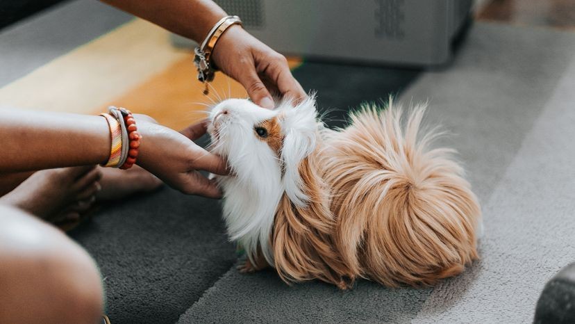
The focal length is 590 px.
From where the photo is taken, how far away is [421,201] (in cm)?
91

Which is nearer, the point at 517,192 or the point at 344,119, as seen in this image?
the point at 517,192

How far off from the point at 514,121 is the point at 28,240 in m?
1.21

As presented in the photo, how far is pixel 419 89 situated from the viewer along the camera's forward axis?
1.63 metres

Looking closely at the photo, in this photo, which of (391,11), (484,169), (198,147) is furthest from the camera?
(391,11)

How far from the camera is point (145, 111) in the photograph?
64.6 inches

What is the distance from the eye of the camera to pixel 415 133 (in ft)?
3.21

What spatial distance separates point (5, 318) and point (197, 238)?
0.57 m

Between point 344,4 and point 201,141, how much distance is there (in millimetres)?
792

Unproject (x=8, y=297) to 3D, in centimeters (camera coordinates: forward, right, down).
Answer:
(55, -26, 13)

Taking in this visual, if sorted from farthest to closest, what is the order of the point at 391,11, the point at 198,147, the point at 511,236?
1. the point at 391,11
2. the point at 511,236
3. the point at 198,147

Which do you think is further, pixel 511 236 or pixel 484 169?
pixel 484 169

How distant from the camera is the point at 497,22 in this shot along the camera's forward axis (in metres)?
2.05

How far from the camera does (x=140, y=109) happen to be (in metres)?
1.66

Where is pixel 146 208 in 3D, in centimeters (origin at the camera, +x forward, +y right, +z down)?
(122, -29, 10)

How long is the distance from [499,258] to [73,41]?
1602 mm

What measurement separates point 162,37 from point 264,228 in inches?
52.5

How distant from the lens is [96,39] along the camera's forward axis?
6.75 feet

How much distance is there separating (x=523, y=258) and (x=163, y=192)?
0.73 meters

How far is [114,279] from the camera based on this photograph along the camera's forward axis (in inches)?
39.9

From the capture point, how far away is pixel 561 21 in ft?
6.63

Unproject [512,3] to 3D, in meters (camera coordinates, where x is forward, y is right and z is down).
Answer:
(2.21, 0.84, -0.59)
